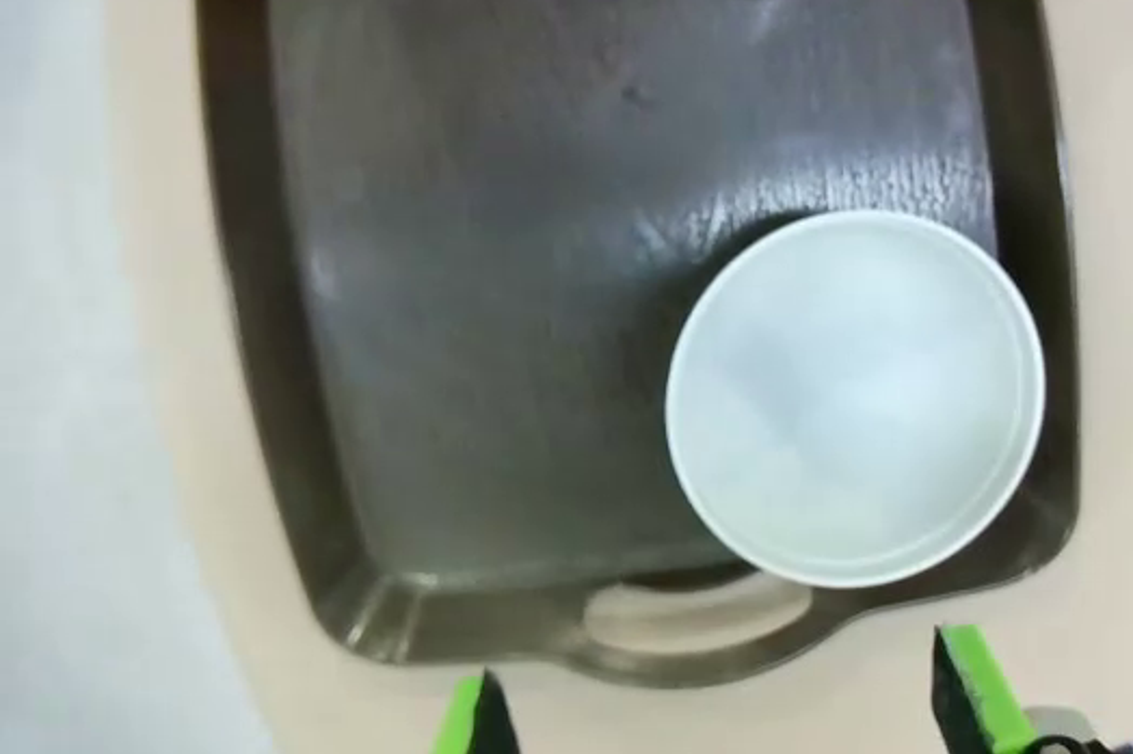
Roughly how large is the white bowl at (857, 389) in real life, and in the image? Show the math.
Actual size ≈ 13.4 cm
Opposite edges: (855, 212), (855, 586)
Size in pixels = 586 - 212 = 374 px
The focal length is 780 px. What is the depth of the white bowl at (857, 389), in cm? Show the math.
Distance from the camera = focal length × actual size / size in pixels = 780 × 13.4 / 374 = 27.9 cm
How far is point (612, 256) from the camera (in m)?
0.265
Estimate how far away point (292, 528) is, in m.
0.267
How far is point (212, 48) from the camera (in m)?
0.231
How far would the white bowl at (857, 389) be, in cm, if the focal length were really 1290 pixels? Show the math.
Distance from the camera = focal length × actual size / size in pixels = 1290 × 13.4 / 374 = 46.2 cm
